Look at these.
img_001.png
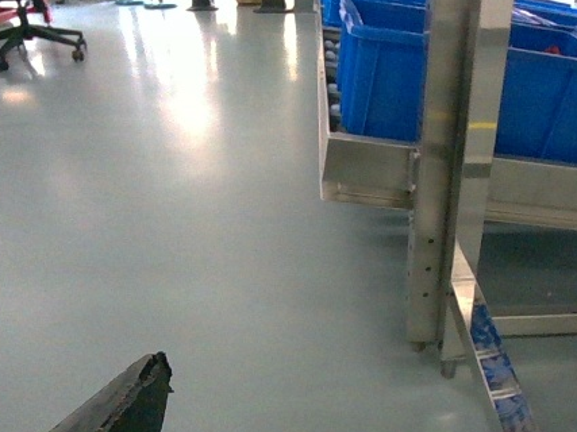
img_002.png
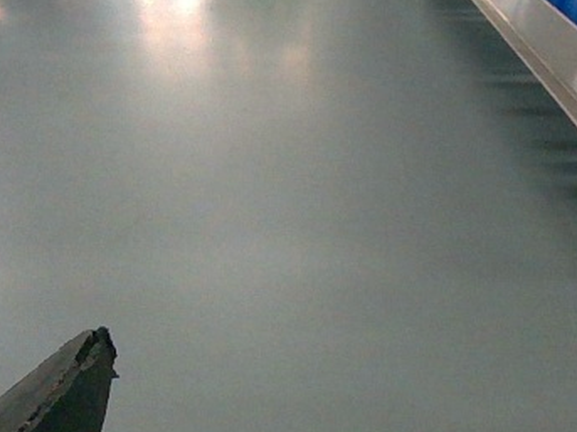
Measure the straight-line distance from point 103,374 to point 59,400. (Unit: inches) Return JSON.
{"value_in": 0.7}

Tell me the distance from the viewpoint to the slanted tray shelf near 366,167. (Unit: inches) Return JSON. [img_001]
{"value_in": 31.5}

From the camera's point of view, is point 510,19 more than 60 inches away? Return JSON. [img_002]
{"value": false}

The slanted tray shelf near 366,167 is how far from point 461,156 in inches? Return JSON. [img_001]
{"value_in": 6.2}

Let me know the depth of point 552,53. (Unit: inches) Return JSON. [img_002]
{"value_in": 36.4}

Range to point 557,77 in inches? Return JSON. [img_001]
{"value_in": 30.6}

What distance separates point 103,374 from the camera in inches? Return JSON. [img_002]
{"value_in": 3.9}

